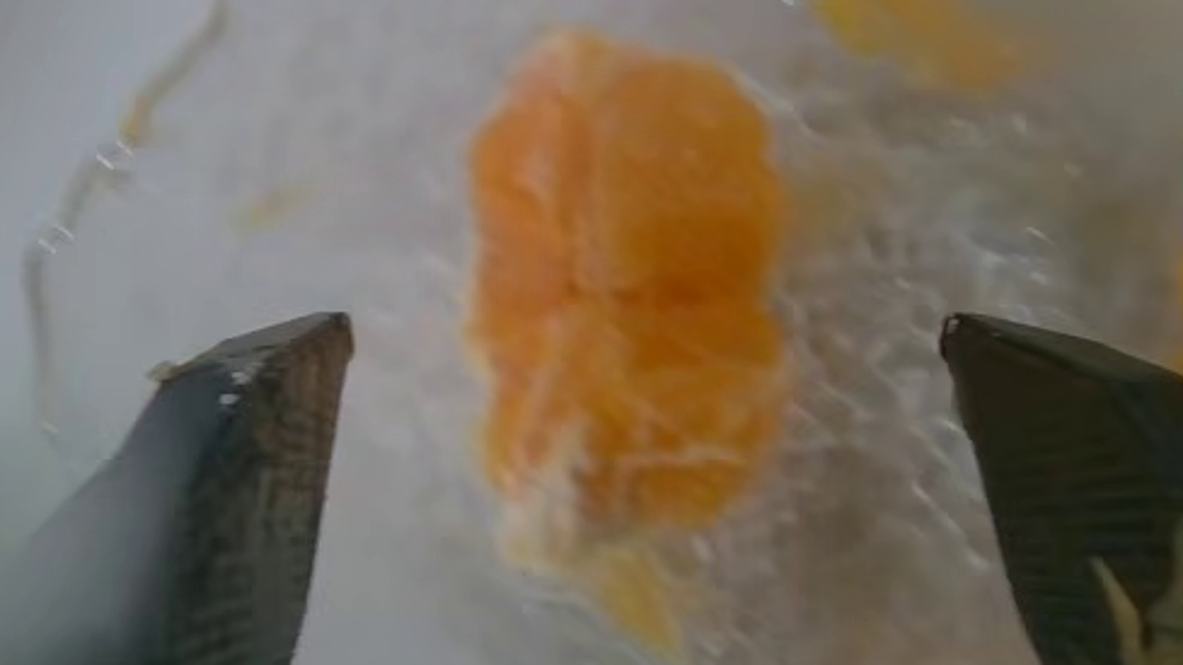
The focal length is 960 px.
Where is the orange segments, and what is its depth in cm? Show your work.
Location: (622, 293)
Edges: (624, 622), (632, 46)
Size in pixels = sqrt((632 - 624)^2 + (622 - 46)^2) = 576 px
Physical size ≈ 7.2 cm
Distance from the camera = focal length * physical size / size in pixels = 960 * 7.2 / 576 = 12.0 cm
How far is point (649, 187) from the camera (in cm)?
11.2
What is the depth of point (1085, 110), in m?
0.116
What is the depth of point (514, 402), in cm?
11.5
